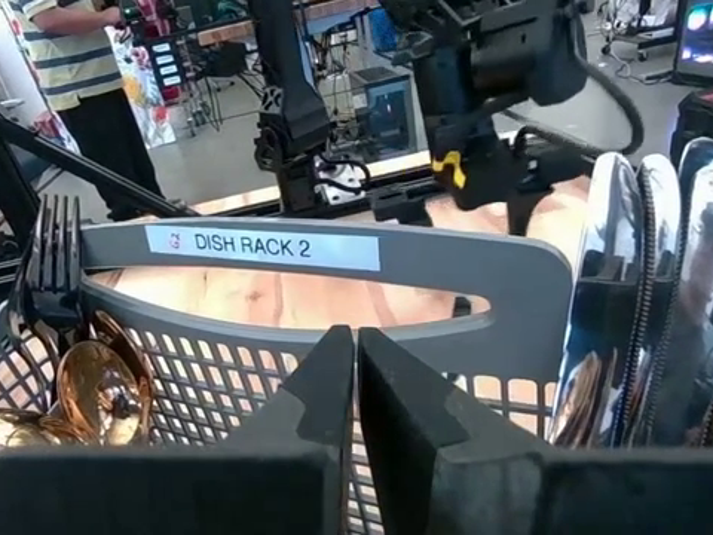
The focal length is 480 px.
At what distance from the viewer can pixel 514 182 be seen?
400mm

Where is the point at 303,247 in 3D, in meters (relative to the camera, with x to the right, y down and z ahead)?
(-0.018, -0.007, 0.160)

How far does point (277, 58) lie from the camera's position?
1.805 ft

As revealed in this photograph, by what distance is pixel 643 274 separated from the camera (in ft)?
0.42

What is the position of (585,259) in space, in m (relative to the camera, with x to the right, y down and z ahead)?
(0.060, -0.002, 0.132)

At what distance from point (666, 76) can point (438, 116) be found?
11.688 ft

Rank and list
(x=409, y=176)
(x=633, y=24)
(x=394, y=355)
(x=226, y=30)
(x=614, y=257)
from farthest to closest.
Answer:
(x=633, y=24) → (x=226, y=30) → (x=409, y=176) → (x=614, y=257) → (x=394, y=355)

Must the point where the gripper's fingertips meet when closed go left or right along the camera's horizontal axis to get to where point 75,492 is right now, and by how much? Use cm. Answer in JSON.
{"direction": "left", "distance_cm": 2.0}

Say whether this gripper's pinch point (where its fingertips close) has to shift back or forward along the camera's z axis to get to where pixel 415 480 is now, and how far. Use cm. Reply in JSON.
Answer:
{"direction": "back", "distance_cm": 4.3}

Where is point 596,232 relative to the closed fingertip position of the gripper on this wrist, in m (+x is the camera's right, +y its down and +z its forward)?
(0.061, -0.027, 0.021)

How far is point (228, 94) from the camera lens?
12.470 feet

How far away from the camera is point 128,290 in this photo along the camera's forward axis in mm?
580

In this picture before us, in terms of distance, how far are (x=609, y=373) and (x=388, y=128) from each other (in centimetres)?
254.8

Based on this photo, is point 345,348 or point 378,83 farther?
point 378,83

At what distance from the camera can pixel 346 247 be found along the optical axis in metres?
0.15

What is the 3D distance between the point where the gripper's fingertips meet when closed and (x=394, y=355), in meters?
0.02

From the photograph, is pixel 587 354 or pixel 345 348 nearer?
pixel 345 348

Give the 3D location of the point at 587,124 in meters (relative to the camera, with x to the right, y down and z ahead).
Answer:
(1.303, -0.815, 2.867)

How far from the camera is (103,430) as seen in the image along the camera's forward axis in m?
0.21

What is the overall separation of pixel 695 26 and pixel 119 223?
12.290ft

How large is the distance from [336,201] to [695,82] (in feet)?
10.81

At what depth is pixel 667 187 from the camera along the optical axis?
12.7cm

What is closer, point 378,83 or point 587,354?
point 587,354

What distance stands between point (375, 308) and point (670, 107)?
3043 millimetres

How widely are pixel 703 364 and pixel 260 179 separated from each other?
112.05 inches

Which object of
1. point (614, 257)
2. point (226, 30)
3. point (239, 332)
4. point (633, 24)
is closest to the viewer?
point (614, 257)

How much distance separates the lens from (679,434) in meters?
0.13
